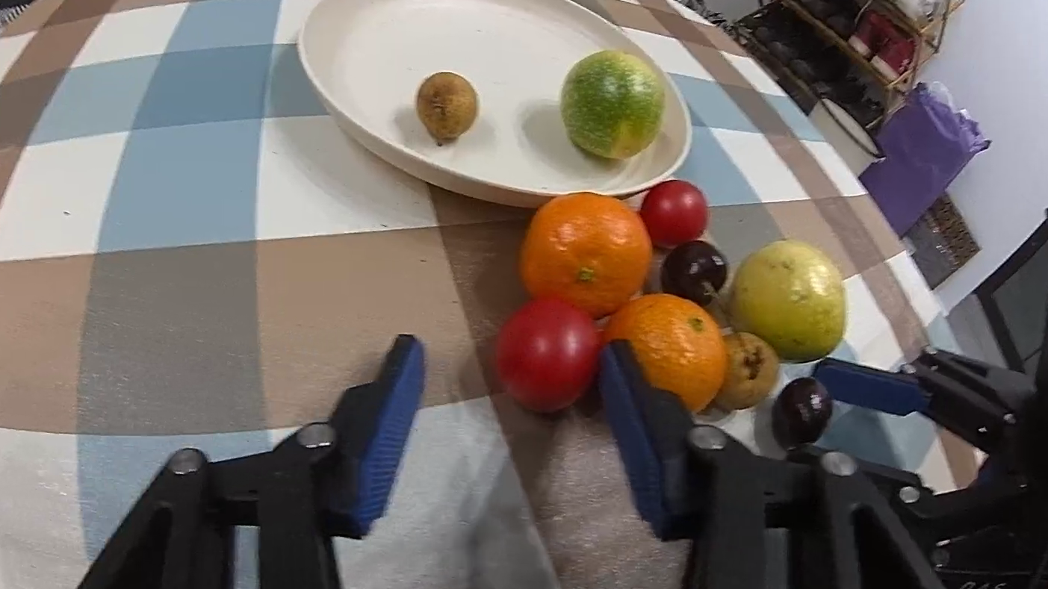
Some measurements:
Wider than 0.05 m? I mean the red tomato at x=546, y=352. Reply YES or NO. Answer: NO
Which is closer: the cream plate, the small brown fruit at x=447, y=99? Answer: The small brown fruit
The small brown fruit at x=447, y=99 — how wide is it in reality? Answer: Roughly 0.025 m
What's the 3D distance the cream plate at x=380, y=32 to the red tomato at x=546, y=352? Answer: Roughly 0.197 m
